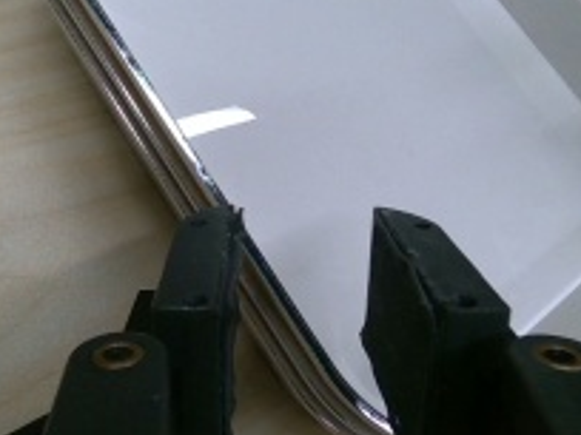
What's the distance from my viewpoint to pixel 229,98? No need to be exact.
0.16 m.
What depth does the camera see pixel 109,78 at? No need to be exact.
0.12 m.
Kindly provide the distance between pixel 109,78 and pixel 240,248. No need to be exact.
0.05 m.
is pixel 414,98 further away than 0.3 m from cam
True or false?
False.
